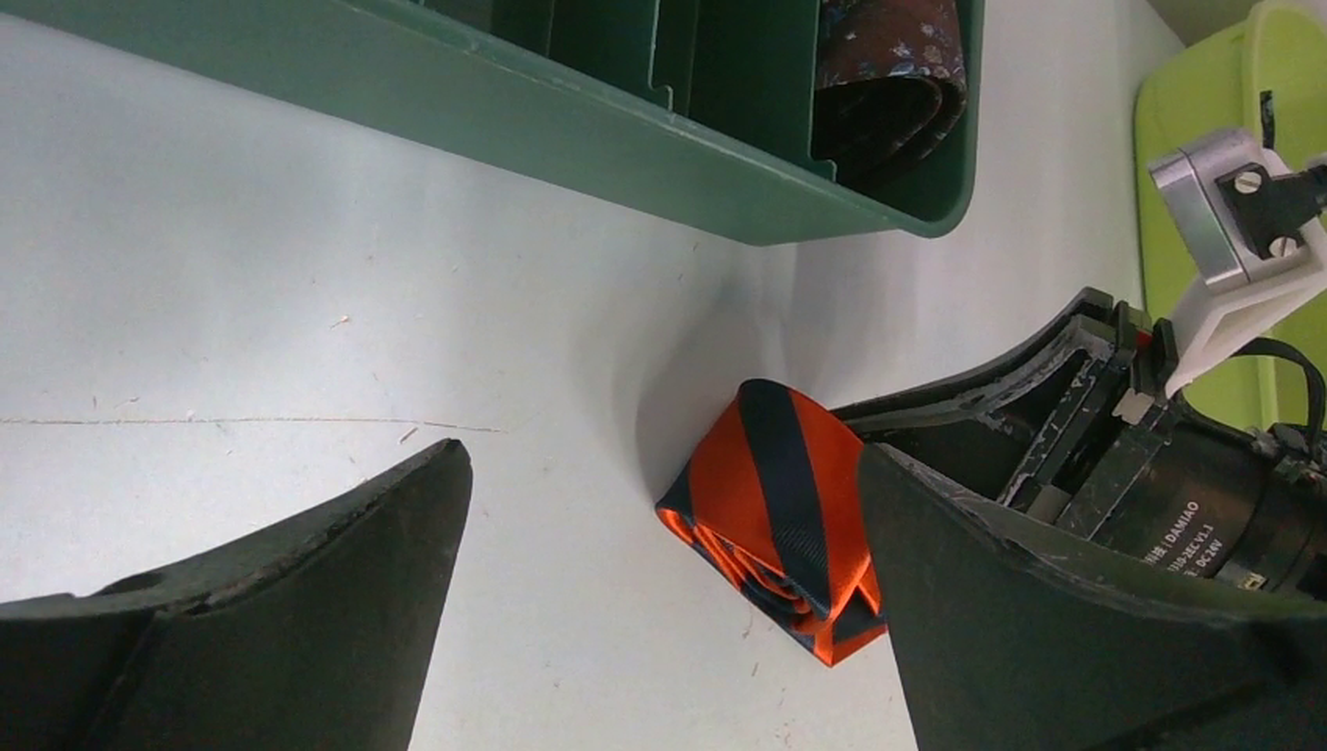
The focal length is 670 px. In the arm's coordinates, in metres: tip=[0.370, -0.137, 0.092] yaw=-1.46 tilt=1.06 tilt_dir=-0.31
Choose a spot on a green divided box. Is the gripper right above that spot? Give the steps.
Green divided box: pixel (632, 100)
Spot straight below the gripper: (504, 439)
Offset right in the image ≈ -0.005 m, ignoring height (the point only appears right of the landing spot because of the viewpoint)
Offset up in the image ≈ 0.080 m
Image right, in the arm's axes = (cos(yaw), sin(yaw)) = (cos(-1.46), sin(-1.46)) = (0.111, -0.994)
Image up, in the arm's axes = (-sin(yaw), cos(yaw)) = (0.994, 0.111)
Move = offset right * image right + offset up * image up = -0.005 * (0.111, -0.994) + 0.080 * (0.994, 0.111) = (0.079, 0.014) m
Goal = tip + move = (0.370, -0.137) + (0.079, 0.014) = (0.449, -0.123) m
Distance to move = sqrt(0.079^2 + 0.014^2) = 0.080 m
Lined up (within 0.02 m)? 0.080 >= 0.02, so no
